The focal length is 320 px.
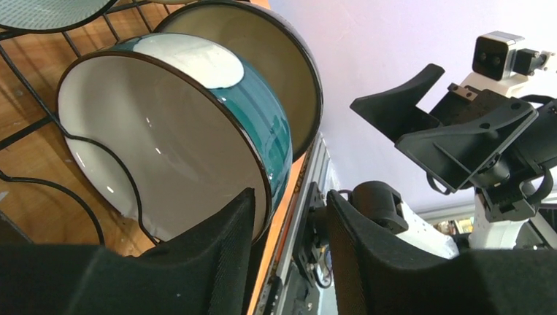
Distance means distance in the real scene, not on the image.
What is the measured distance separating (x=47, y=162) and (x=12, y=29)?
0.065m

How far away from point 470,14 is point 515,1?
0.078 metres

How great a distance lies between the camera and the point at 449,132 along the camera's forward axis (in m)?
0.266

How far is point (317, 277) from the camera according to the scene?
18.03 inches

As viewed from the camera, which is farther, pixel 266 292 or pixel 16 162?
pixel 266 292

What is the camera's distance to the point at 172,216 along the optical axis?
191 millimetres

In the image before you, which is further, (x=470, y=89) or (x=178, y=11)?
(x=470, y=89)

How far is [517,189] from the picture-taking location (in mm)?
367

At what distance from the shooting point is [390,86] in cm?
69.3

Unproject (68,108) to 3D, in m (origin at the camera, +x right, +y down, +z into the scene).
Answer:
(-0.101, -0.024, 0.154)

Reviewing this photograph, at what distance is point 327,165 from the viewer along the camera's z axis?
0.751 meters

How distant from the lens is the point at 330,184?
0.726 m

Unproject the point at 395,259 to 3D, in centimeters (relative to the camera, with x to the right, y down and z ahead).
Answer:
(2.5, 2.2, 6.6)

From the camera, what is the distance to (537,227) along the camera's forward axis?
3.988 metres

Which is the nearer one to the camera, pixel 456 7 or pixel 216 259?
pixel 216 259

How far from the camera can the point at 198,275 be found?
0.058m

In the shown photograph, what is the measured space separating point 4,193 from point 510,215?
0.493 m

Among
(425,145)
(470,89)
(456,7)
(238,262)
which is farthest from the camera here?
(456,7)

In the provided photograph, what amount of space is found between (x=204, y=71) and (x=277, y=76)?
0.090 m

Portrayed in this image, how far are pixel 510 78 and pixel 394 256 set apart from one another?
342 mm

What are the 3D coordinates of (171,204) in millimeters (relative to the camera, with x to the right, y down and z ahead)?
(-64, 28, 191)

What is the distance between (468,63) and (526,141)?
37.9 cm

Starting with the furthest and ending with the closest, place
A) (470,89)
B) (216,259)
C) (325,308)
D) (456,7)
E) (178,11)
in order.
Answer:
(456,7)
(325,308)
(470,89)
(178,11)
(216,259)
